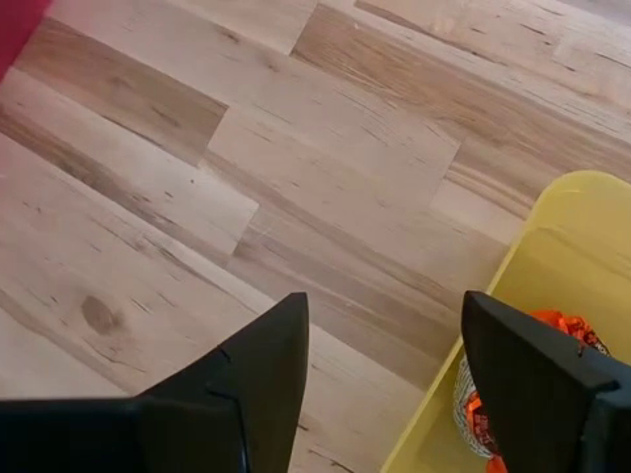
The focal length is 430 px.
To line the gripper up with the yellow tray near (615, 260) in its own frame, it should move 12.3 cm right and 3.1 cm down.
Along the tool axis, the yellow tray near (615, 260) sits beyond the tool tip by 10.1 cm.
